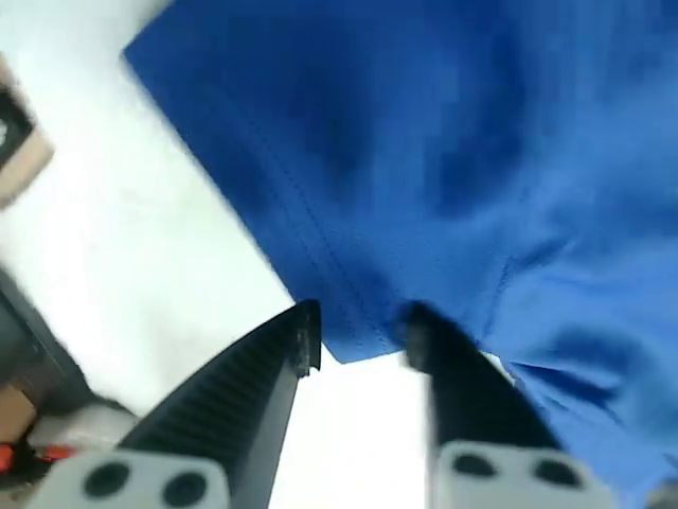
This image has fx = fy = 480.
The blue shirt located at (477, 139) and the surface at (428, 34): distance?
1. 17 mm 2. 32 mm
2
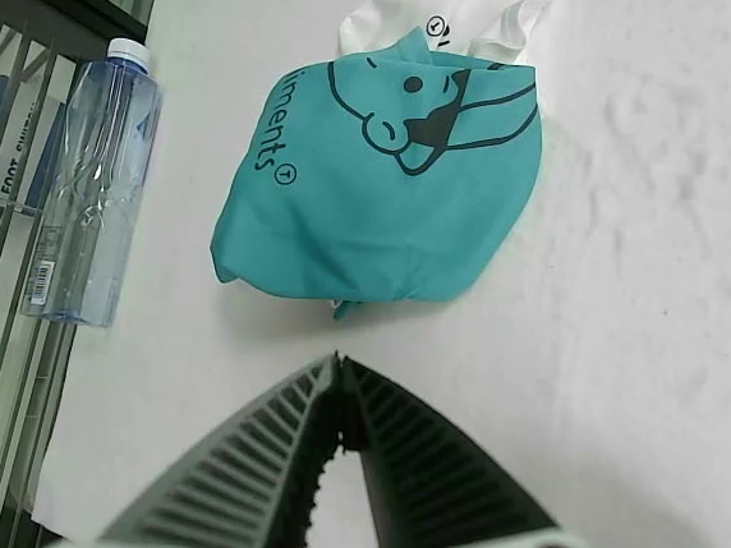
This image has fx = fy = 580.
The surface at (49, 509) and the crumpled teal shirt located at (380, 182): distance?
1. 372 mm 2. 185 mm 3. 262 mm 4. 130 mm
1
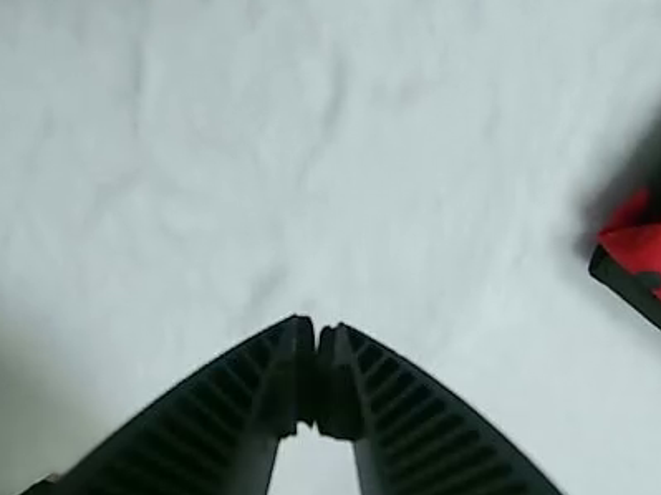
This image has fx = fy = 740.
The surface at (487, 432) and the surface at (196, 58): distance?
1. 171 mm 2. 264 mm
1
